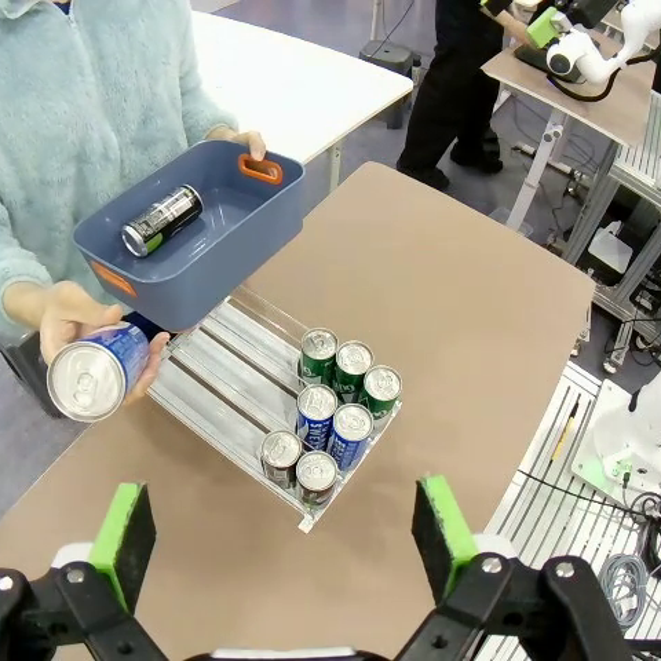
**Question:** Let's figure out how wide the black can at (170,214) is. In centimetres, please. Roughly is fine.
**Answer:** 5

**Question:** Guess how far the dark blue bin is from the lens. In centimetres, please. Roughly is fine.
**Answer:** 72

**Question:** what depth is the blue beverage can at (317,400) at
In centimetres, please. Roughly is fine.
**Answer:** 63

